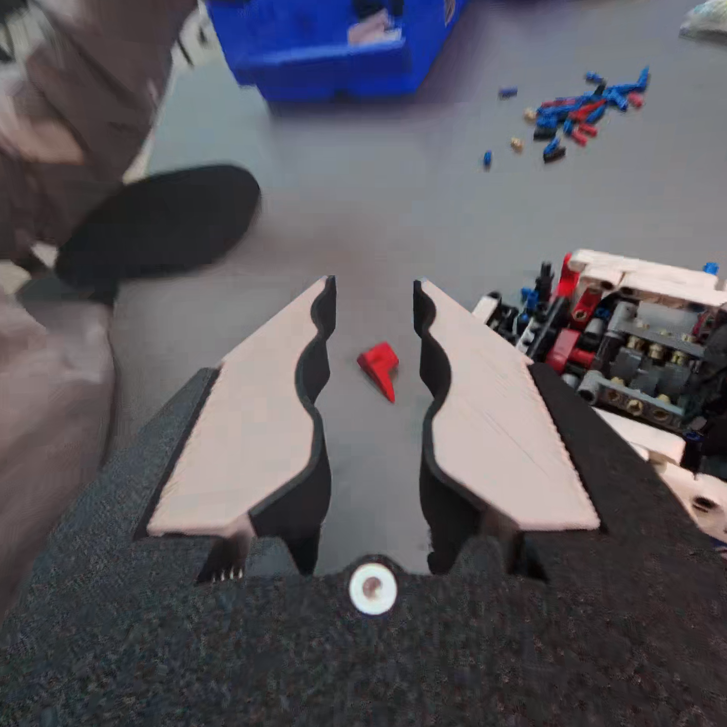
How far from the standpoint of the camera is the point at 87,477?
0.23 meters

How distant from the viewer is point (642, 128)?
271mm

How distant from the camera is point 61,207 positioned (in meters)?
0.36

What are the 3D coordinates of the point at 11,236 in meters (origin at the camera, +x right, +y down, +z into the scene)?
(-0.293, -0.109, 0.348)

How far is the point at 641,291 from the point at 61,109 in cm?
40.4

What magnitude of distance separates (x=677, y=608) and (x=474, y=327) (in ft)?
0.22

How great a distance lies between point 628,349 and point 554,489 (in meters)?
0.12

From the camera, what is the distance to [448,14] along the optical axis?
1.341 ft

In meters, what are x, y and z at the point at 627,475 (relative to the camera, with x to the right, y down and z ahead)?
(0.045, 0.018, 0.071)

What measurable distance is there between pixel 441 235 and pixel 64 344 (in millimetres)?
252

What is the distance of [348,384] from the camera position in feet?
0.76

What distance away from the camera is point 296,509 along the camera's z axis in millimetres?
73

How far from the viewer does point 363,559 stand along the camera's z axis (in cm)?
17.7

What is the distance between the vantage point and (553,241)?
0.24 metres

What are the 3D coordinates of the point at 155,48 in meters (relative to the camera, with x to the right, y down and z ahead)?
(-0.154, -0.236, 0.291)

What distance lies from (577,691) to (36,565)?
0.07 meters

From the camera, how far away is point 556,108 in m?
0.30
